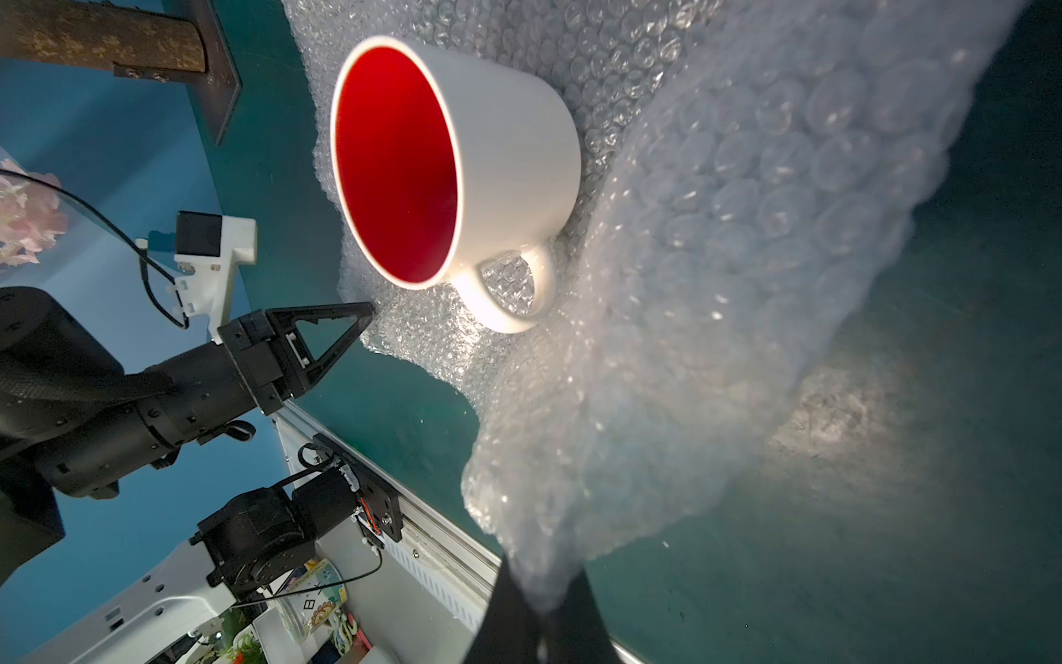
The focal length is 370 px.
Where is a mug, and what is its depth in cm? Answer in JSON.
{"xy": [455, 141], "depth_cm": 11.8}
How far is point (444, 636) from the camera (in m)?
0.444
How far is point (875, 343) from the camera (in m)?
0.133
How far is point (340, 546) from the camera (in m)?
0.608
